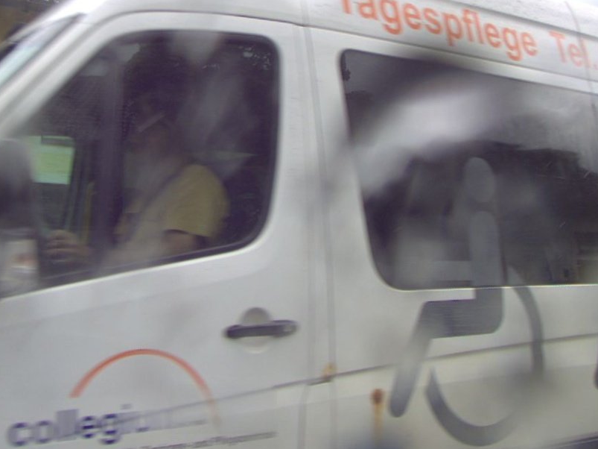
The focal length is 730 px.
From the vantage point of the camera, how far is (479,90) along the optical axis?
2836mm

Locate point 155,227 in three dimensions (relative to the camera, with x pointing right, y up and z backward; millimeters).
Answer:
(-405, -8, -2036)

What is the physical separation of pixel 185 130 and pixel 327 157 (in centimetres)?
57

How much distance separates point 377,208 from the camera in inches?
104

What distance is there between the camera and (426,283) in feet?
8.47

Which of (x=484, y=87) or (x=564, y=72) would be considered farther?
(x=564, y=72)

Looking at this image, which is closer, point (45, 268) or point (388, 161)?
point (45, 268)

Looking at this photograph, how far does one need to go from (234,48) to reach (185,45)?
295mm

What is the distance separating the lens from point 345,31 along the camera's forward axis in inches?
99.9

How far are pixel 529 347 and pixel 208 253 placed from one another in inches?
54.3

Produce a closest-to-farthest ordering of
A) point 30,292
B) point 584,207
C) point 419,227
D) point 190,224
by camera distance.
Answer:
point 30,292 < point 190,224 < point 419,227 < point 584,207

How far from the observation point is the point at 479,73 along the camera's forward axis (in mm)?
2862

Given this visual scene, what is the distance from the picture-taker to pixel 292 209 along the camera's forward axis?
2.26 meters

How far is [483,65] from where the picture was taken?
9.68 ft

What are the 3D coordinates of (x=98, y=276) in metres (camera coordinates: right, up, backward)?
(-0.54, -0.13, -1.90)

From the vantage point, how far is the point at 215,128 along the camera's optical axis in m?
2.16

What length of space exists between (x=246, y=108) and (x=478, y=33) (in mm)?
1143

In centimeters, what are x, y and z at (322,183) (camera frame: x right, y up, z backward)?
(7, 13, -243)

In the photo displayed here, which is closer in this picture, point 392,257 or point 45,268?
point 45,268

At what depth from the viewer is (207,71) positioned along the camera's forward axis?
2553mm

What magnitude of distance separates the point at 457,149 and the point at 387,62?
1.39ft

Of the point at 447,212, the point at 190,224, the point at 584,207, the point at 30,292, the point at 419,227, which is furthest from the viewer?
the point at 584,207

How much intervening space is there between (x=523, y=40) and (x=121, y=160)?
1823 mm
